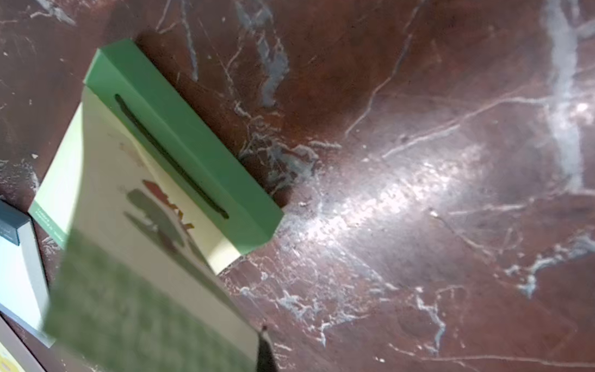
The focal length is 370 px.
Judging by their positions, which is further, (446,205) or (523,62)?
(446,205)

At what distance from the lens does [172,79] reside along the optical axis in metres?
0.141

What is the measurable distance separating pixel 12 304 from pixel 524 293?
14.75 inches

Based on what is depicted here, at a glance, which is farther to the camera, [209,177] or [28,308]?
[28,308]

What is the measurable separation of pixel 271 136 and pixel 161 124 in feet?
0.143

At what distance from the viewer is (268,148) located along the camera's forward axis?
0.144m

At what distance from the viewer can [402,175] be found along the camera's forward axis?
13.2 cm

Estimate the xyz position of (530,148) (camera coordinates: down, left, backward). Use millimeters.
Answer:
(-11, -65, -115)

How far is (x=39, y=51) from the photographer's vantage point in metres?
0.158

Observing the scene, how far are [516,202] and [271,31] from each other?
0.091m

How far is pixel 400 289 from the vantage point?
0.158 metres

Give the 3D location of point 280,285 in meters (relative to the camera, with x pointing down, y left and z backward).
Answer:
(0.044, 0.010, -0.183)

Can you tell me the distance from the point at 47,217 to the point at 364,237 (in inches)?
6.54

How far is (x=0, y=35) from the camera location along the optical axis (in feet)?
0.528

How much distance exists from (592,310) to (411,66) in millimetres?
95

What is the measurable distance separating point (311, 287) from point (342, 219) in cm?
4.3

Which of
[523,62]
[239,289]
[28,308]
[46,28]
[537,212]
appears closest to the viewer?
[523,62]

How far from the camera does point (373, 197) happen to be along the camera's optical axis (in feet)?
0.458

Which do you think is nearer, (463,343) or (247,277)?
(463,343)

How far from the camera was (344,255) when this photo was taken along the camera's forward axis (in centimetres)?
16.0

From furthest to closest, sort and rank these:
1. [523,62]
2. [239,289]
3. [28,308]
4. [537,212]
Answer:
[28,308], [239,289], [537,212], [523,62]

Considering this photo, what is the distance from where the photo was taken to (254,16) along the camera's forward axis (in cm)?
11.8

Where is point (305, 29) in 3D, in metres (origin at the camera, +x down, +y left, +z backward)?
(-0.047, -0.002, -0.115)
